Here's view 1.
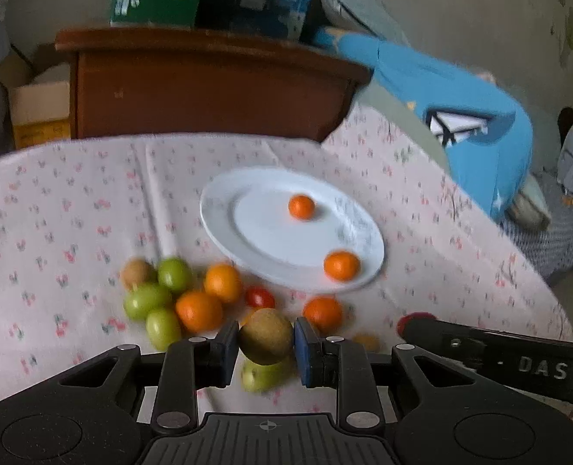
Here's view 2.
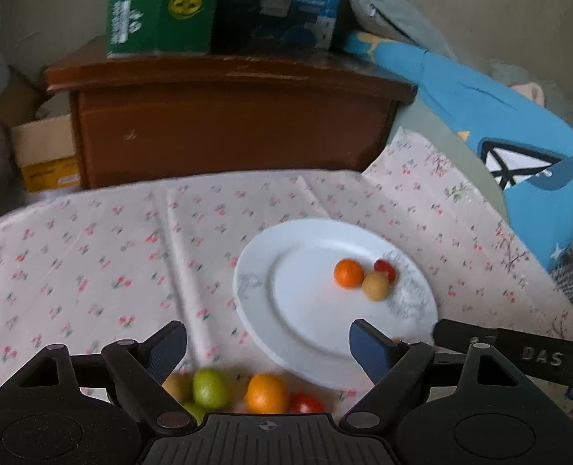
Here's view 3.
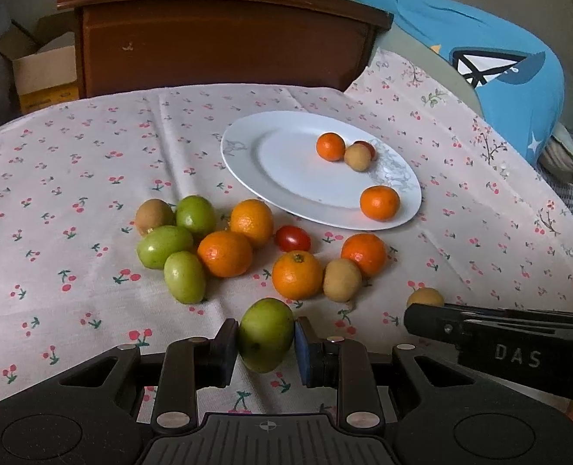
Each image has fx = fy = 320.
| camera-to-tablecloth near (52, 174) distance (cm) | 24.0 |
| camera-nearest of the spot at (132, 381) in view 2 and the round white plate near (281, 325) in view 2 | spot at (132, 381) in view 2 |
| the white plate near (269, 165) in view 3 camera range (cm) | 29.8 |
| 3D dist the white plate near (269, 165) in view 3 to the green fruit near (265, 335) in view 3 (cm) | 19.5 |
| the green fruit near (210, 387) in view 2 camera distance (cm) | 19.4 |
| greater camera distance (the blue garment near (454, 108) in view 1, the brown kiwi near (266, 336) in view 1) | blue garment |
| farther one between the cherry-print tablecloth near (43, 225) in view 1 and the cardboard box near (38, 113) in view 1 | cardboard box |
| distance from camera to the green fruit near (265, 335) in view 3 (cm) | 13.6 |
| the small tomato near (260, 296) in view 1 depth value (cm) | 24.8 |
